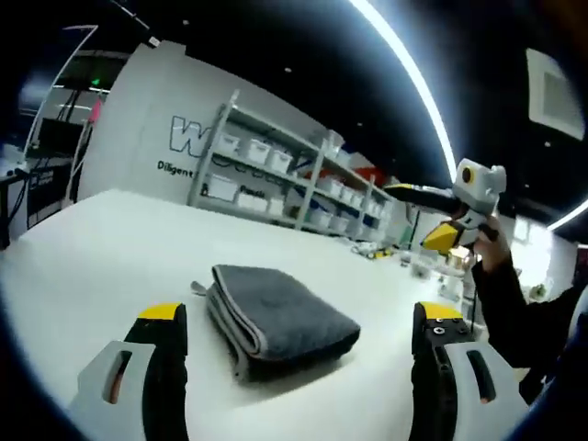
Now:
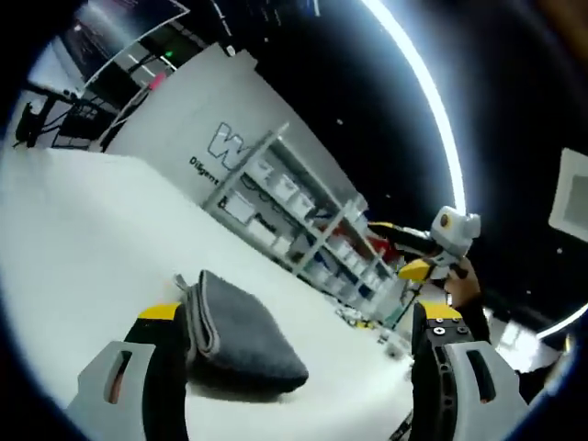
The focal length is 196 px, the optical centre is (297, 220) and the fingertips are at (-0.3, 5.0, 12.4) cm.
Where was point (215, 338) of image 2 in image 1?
[258, 334]
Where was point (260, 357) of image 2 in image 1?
[311, 335]
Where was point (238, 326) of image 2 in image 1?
[274, 310]
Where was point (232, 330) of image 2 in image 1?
[270, 317]
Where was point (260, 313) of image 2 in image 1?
[289, 285]
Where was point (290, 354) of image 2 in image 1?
[335, 314]
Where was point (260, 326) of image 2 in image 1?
[295, 299]
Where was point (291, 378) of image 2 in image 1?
[344, 338]
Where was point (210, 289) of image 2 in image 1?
[230, 283]
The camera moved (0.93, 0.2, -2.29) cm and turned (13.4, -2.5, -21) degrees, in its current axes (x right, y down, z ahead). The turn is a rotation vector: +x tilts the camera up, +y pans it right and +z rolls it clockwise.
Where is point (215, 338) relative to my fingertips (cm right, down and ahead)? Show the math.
In image 1: (258, 334)
Lens distortion: too large to triangulate
Depth: about 16.0 cm
Right of the camera: about -8.3 cm
Down from the camera: about 12.0 cm
Offset = (right, down, depth) - fingertips = (-8.3, 12.0, 16.0) - (-0.3, 5.0, 12.4) = (-8.0, 7.0, 3.6) cm
Between the fingers? no
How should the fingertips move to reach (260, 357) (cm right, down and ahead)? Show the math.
In image 1: (311, 335)
Lens distortion: too large to triangulate
Depth: about 18.0 cm
Right of the camera: about -4.2 cm
Down from the camera: about 15.7 cm
Offset = (right, down, depth) - fingertips = (-4.2, 15.7, 18.0) - (-0.3, 5.0, 12.4) = (-3.9, 10.7, 5.6) cm
Between the fingers? no
